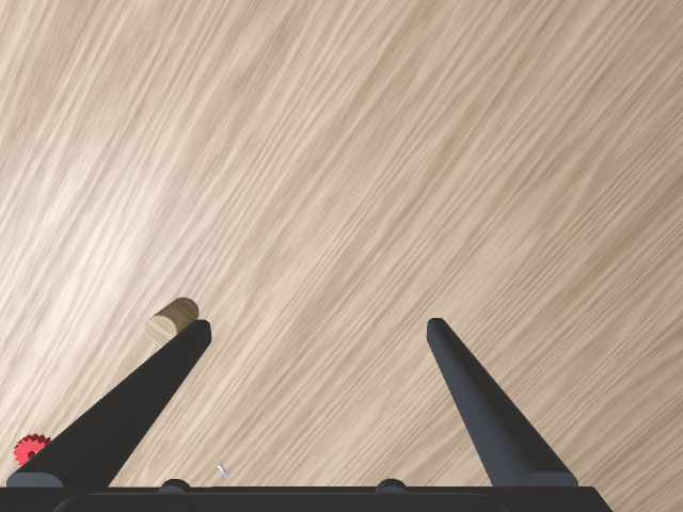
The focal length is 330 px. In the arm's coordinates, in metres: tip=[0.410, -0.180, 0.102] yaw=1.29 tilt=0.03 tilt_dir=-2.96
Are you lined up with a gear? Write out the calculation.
Gear: pixel (29, 447)
Going straight down, the gripper lands at: (336, 238)
Error right in the picture ≈ -0.328 m
Error up in the picture ≈ -0.220 m
Picture right, in the arm's axes = (cos(yaw), sin(yaw)) = (cos(1.29), sin(1.29)) = (0.277, 0.961)
Picture up, in the arm's axes = (-sin(yaw), cos(yaw)) = (-0.961, 0.277)
Move = error right * picture right + error up * picture up = -0.328 * (0.277, 0.961) + (-0.220) * (-0.961, 0.277) = (0.121, -0.376) m
Target = tip + move = (0.410, -0.180) + (0.121, -0.376) = (0.531, -0.556) m
Length of the move = sqrt(0.121^2 + (-0.376)^2) = 0.395 m
Lined up (within 0.02 m)? 0.395 >= 0.02, so no
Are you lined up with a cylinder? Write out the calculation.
Cylinder: pixel (171, 320)
Going straight down, the gripper lands at: (336, 238)
Error right in the picture ≈ -0.136 m
Error up in the picture ≈ -0.060 m
Picture right, in the arm's axes = (cos(yaw), sin(yaw)) = (cos(1.29), sin(1.29)) = (0.277, 0.961)
Picture up, in the arm's axes = (-sin(yaw), cos(yaw)) = (-0.961, 0.277)
Move = error right * picture right + error up * picture up = -0.136 * (0.277, 0.961) + (-0.060) * (-0.961, 0.277) = (0.020, -0.147) m
Target = tip + move = (0.410, -0.180) + (0.020, -0.147) = (0.430, -0.327) m
Length of the move = sqrt(0.020^2 + (-0.147)^2) = 0.148 m
Lined up (within 0.02 m)? 0.148 >= 0.02, so no
